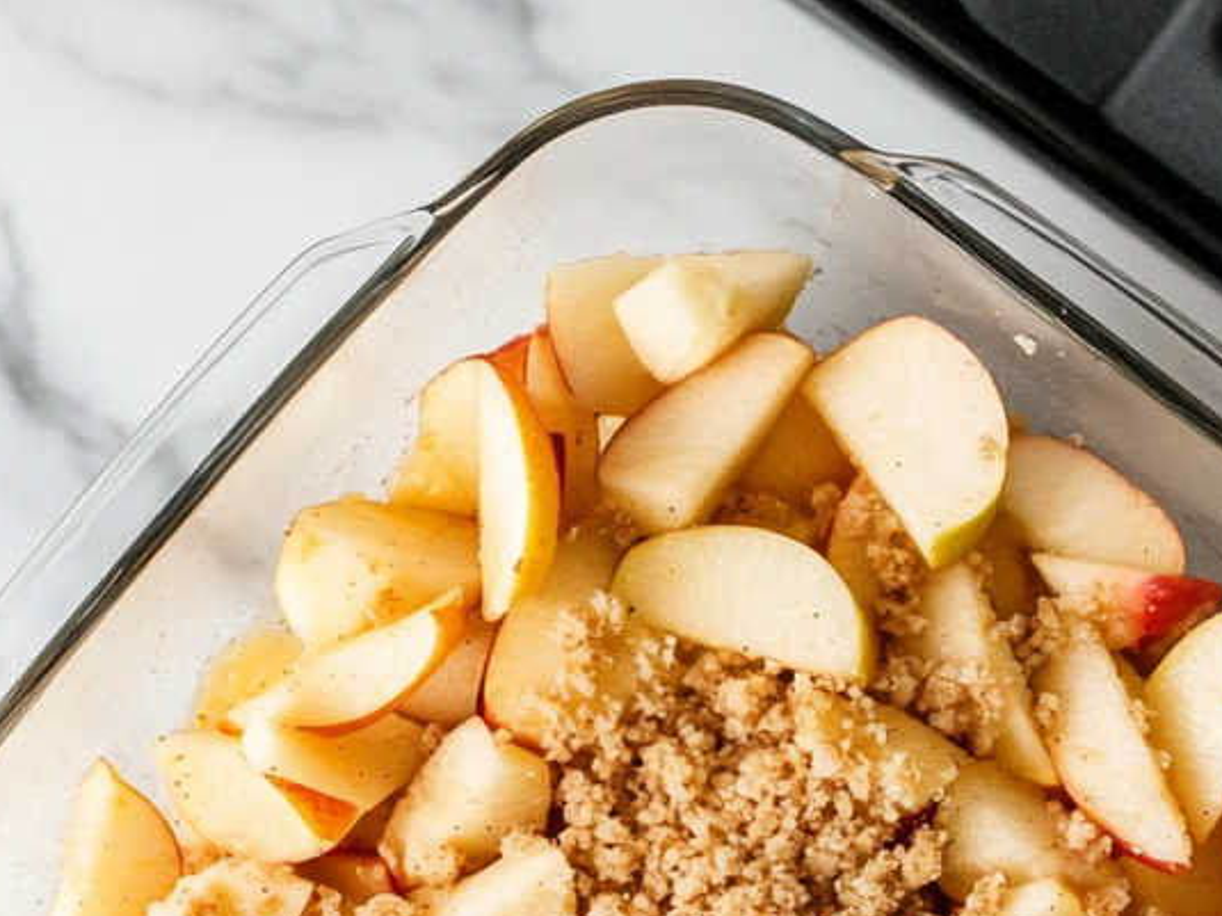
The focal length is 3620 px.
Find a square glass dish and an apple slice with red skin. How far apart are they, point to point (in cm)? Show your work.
Square glass dish: at (208, 588), depth ≈ 67.7 cm
Apple slice with red skin: at (1111, 750), depth ≈ 63.5 cm
Difference in the image plane ≈ 16.8 cm
Depth difference = 67.7 - 63.5 = 4.2 cm
Distance = √(difference in the image plane² + depth difference²) = √(16.8² + 4.2²) = 17.3 cm
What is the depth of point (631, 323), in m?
0.640
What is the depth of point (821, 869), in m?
0.625
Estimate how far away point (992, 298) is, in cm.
67.3
